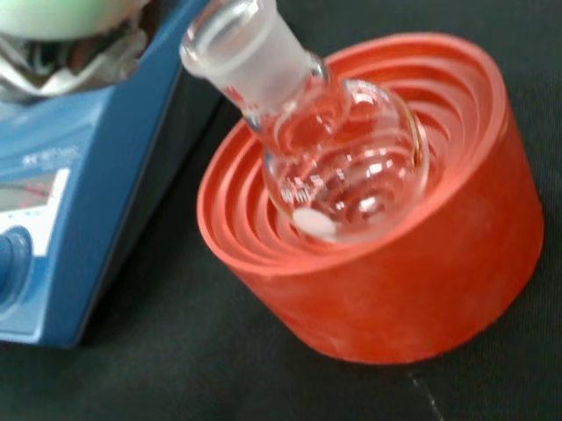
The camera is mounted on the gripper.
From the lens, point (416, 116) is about 16.7 centimetres away.
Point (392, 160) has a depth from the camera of 14.8 centimetres.
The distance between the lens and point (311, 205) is 14.9 centimetres.
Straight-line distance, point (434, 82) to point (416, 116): 1.1 centimetres.
